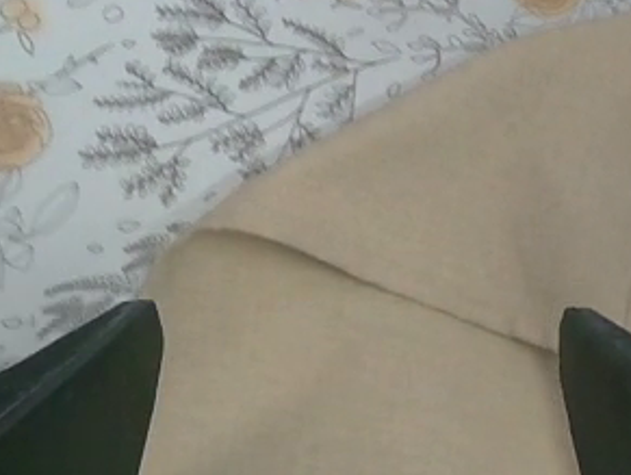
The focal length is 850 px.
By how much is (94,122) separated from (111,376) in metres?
0.181

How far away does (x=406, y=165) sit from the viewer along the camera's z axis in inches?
12.27

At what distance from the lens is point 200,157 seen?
0.299 meters

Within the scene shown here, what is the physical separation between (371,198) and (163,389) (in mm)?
98

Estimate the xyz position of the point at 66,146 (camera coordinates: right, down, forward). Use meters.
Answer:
(-0.082, -0.030, 0.287)

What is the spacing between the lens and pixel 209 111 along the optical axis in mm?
302

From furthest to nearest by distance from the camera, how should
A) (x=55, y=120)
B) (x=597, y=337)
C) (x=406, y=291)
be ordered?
(x=406, y=291)
(x=55, y=120)
(x=597, y=337)

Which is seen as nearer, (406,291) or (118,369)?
(118,369)

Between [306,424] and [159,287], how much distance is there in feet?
0.225

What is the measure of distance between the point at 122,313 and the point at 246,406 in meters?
0.158

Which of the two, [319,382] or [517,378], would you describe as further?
[517,378]

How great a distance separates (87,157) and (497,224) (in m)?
0.151

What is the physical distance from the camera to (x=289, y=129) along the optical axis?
309 millimetres

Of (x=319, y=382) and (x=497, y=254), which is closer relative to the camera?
(x=319, y=382)

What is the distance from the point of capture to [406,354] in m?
0.308

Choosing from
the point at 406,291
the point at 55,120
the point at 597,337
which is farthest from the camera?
the point at 406,291

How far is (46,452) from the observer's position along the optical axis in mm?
101

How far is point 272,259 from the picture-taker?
29.8 centimetres

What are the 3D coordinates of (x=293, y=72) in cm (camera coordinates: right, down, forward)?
(-0.8, -6.0, 31.2)

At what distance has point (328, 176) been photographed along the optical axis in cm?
30.2

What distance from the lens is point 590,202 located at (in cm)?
32.0

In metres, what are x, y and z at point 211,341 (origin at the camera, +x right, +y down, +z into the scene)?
(-0.035, 0.035, 0.290)

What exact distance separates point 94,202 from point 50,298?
0.112 ft
